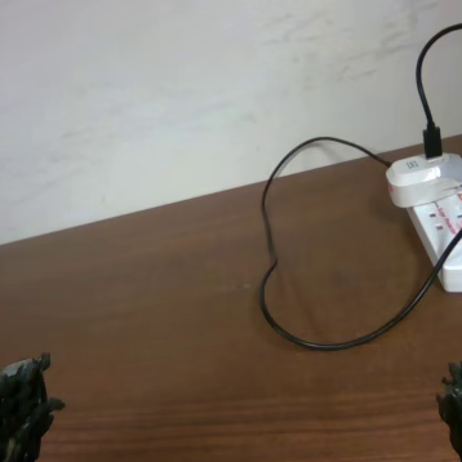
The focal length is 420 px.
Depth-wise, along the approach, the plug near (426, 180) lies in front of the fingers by 29.9 centimetres.
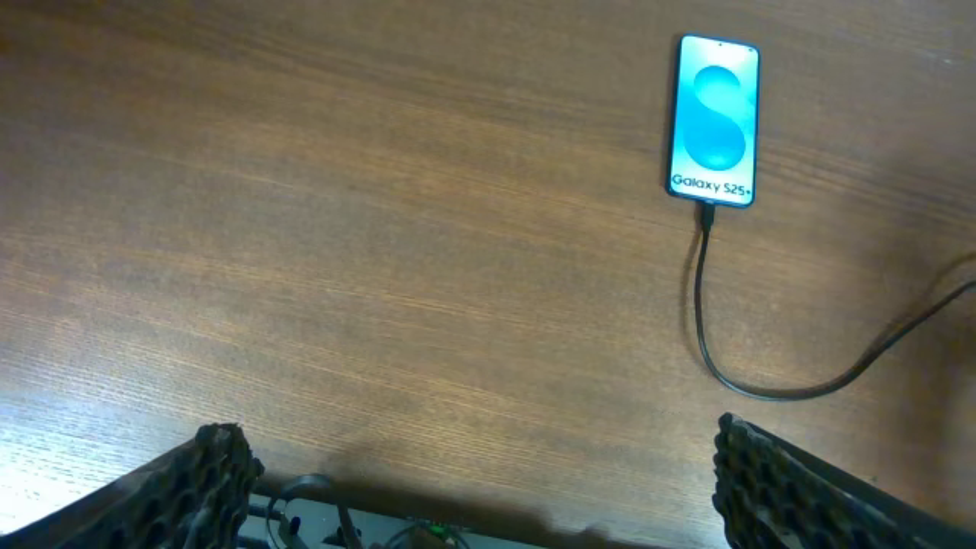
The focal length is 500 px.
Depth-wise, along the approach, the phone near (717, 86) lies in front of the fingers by 39.4 centimetres.
